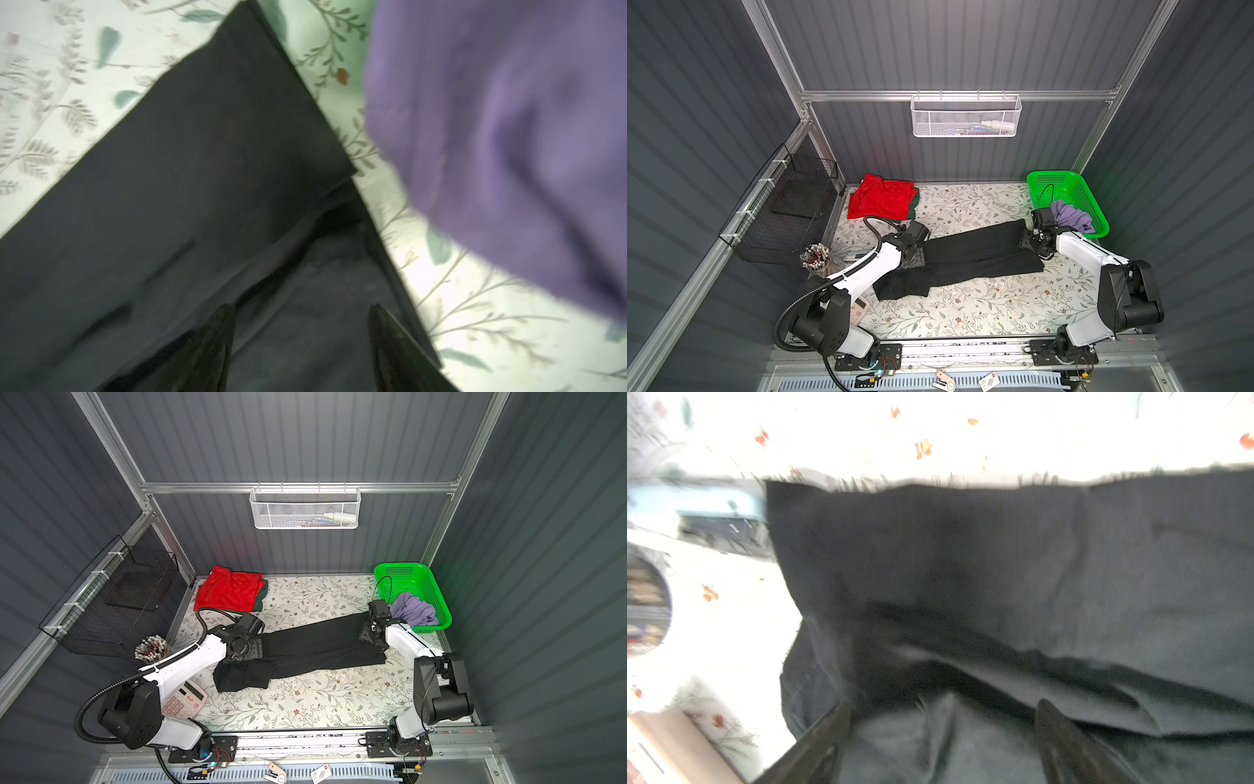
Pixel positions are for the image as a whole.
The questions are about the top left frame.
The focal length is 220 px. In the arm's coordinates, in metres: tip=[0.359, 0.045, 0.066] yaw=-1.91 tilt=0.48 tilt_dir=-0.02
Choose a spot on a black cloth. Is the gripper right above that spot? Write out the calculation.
Black cloth: at (203, 170)
Going straight down, the gripper lands at: (313, 269)
Gap right in the picture: about -0.079 m
Gap up in the picture: about 0.063 m
Picture right, in the arm's axes = (cos(yaw), sin(yaw)) = (cos(-1.91), sin(-1.91)) = (-0.333, -0.943)
Picture up, in the arm's axes = (-sin(yaw), cos(yaw)) = (0.943, -0.333)
Move = gap right * picture right + gap up * picture up = -0.079 * (-0.333, -0.943) + 0.063 * (0.943, -0.333) = (0.086, 0.054) m
New position = tip + move = (0.359, 0.045) + (0.086, 0.054) = (0.445, 0.099) m
Distance to move = sqrt(0.086^2 + 0.054^2) = 0.102 m
Lined up (within 0.02 m)? 0.102 >= 0.02, so no
